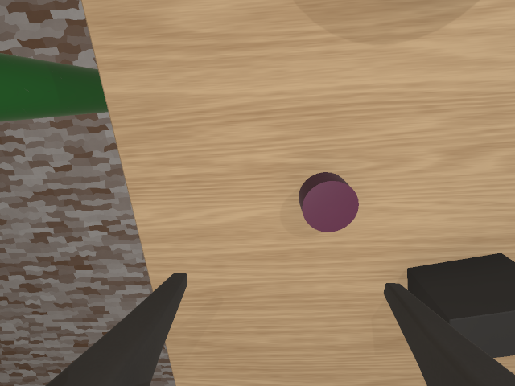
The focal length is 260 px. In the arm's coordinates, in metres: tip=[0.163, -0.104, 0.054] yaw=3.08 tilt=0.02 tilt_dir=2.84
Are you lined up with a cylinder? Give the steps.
Cylinder: at (327, 202)
Going straight down, the gripper lands at: (275, 188)
Error right in the picture ≈ 0.049 m
Error up in the picture ≈ -0.002 m
Picture right, in the arm's axes = (cos(yaw), sin(yaw)) = (cos(3.08), sin(3.08)) = (-0.998, 0.062)
Picture up, in the arm's axes = (-sin(yaw), cos(yaw)) = (-0.062, -0.998)
Move = error right · picture right + error up · picture up = 0.049 · (-0.998, 0.062) + (-0.002) · (-0.062, -0.998) = (-0.049, 0.005) m
Goal = tip + move = (0.163, -0.104) + (-0.049, 0.005) = (0.114, -0.099) m
Distance to move = √((-0.049)² + 0.005²) = 0.049 m
Lined up (within 0.02 m)? 0.049 ≥ 0.02, so no
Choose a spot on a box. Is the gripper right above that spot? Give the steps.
Box: at (471, 298)
Going straight down, the gripper lands at: (275, 188)
Error right in the picture ≈ 0.188 m
Error up in the picture ≈ -0.086 m
Picture right, in the arm's axes = (cos(yaw), sin(yaw)) = (cos(3.08), sin(3.08)) = (-0.998, 0.062)
Picture up, in the arm's axes = (-sin(yaw), cos(yaw)) = (-0.062, -0.998)
Move = error right · picture right + error up · picture up = 0.188 · (-0.998, 0.062) + (-0.086) · (-0.062, -0.998) = (-0.182, 0.097) m
Goal = tip + move = (0.163, -0.104) + (-0.182, 0.097) = (-0.019, -0.007) m
Distance to move = √((-0.182)² + 0.097²) = 0.206 m
Lined up (within 0.02 m)? 0.206 ≥ 0.02, so no
